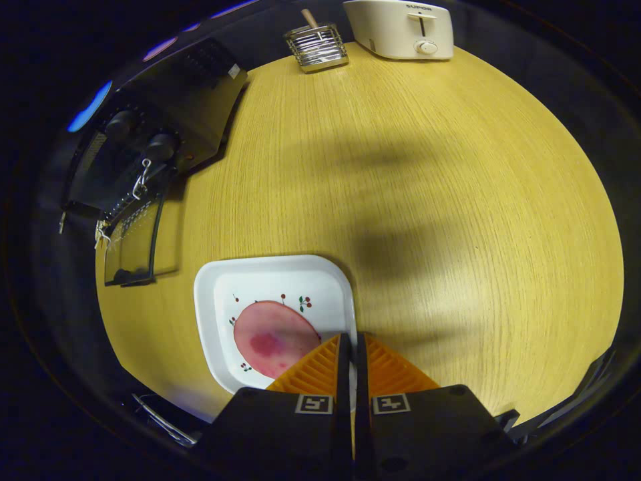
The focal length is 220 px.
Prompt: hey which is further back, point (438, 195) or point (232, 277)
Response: point (232, 277)

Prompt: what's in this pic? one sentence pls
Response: A gripper with orange fingers is over a wooden table, next to a white tray holding a pinkish oval item, with a black toaster oven and a white toaster further off.

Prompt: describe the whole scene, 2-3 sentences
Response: Wide fisheye view of a light wood table with a gripper coming in from the bottom. A white dish with a cherry pattern and a pink oval item on it sits just left of the gripper, and a black toaster oven with its door open is at the left. A white toaster and a metal wire item with a wooden handle are at the far edge.

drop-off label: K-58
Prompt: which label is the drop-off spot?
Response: The drop-off label is K-58.

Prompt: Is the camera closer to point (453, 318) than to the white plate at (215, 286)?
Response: yes

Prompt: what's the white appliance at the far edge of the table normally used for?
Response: Toasting bread

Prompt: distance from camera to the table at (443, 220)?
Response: 14.0 centimeters

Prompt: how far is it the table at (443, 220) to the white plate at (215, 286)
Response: 20.8 centimeters

